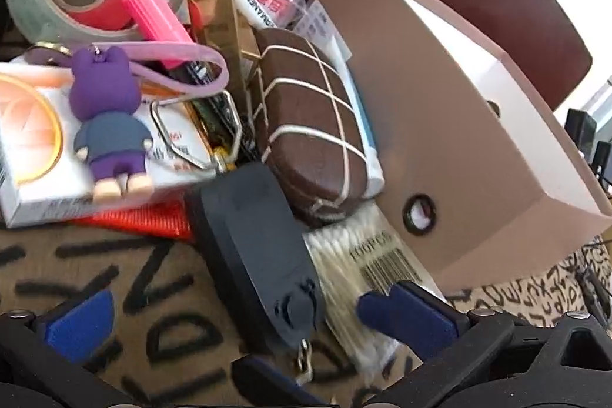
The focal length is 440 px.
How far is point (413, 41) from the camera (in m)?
0.27
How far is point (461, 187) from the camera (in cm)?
22.8
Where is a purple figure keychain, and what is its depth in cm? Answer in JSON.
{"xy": [112, 124], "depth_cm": 15.9}
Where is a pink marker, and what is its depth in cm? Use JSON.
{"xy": [156, 16], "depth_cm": 18.5}
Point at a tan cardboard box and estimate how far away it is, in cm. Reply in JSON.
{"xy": [471, 148], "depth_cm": 22.5}
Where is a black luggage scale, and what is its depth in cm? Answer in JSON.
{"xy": [256, 248], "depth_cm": 18.2}
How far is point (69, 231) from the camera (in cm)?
17.7
